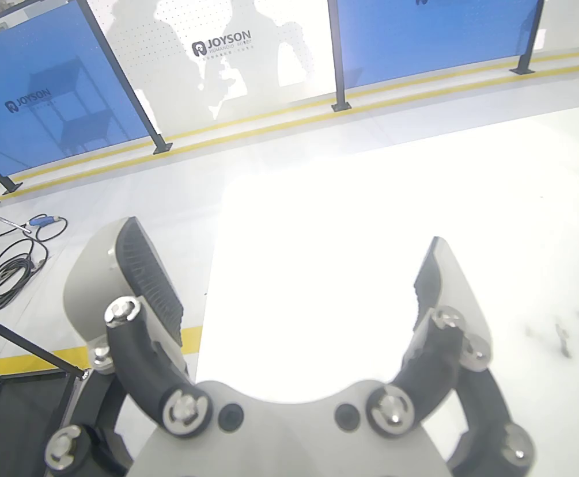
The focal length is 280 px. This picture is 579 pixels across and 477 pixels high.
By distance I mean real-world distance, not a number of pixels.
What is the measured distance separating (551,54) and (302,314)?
3.003m

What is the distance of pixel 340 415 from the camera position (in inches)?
2.47

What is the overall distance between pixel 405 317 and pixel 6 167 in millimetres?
3325

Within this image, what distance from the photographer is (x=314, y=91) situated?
1.993 meters

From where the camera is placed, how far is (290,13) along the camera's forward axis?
1625 mm

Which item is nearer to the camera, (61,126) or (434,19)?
(434,19)

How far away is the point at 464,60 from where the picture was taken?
189.7cm

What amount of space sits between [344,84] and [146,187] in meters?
1.602

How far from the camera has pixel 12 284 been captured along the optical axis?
1593 mm

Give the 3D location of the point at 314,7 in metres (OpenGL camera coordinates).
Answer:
(0.154, 1.452, -1.608)

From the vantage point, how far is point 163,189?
1855 mm

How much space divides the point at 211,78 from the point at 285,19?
0.630 metres

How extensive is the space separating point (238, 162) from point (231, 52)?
2.420 ft

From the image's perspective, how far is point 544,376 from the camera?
220 millimetres

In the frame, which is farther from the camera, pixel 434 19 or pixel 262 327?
pixel 434 19

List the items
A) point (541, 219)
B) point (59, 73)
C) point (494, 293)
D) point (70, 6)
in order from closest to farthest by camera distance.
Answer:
point (494, 293)
point (541, 219)
point (70, 6)
point (59, 73)

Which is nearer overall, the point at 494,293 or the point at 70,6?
the point at 494,293

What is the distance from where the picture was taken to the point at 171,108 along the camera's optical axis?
78.58 inches

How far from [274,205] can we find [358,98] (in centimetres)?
198.5

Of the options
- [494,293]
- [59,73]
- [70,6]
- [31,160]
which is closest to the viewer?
[494,293]

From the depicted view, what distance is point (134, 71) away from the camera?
5.885 ft

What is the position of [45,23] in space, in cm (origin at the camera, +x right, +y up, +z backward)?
(-156.7, 136.5, -157.8)

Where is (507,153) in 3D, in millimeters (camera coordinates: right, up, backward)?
(357, 138, -419)
